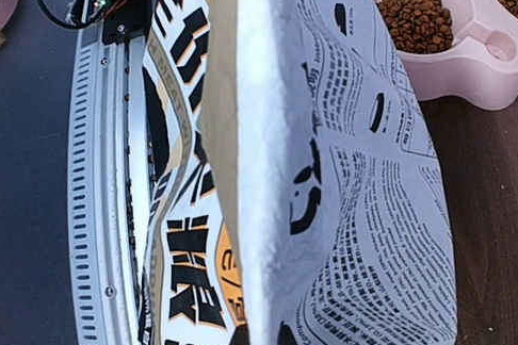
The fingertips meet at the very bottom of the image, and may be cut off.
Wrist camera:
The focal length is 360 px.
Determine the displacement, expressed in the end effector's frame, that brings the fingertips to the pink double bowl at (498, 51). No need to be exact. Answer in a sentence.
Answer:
In the tool frame, the offset from the fingertips to the pink double bowl at (498, 51) is 22 cm to the right, 6 cm up and 23 cm forward.
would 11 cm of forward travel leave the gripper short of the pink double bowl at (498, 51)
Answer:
yes
